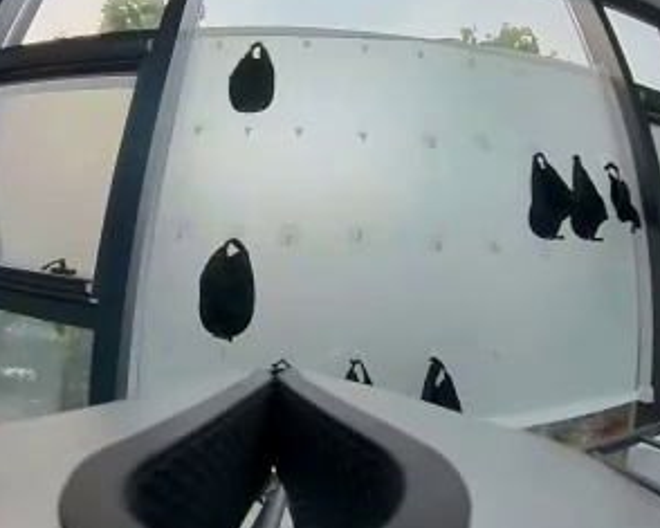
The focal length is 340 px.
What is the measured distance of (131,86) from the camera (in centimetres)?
90.9

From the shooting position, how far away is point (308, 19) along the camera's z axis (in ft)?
3.22

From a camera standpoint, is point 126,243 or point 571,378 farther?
point 571,378

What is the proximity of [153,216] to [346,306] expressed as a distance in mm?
587

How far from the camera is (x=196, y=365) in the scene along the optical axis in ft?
2.81

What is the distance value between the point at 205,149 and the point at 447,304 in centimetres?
81.8

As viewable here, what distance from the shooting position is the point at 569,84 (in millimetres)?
1054

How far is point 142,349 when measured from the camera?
84.3cm

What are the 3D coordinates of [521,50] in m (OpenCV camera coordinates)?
(0.748, -0.759, 1.053)

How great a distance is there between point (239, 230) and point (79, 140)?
64.6cm

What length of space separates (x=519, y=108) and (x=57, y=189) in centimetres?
156.5

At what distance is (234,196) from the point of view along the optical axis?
0.90 m

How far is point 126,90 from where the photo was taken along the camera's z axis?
908 millimetres

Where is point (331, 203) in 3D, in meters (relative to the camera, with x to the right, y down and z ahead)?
(0.005, -0.166, 0.928)

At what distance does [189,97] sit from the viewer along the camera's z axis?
2.999 ft

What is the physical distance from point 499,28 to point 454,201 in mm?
757

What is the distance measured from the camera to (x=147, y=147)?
2.631 ft

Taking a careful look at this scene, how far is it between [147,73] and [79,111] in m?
0.32

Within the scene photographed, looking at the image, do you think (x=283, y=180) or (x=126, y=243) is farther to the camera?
(x=283, y=180)

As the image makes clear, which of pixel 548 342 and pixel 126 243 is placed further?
pixel 548 342

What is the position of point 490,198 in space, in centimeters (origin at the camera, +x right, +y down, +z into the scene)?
(48.4, -18.2, 97.5)
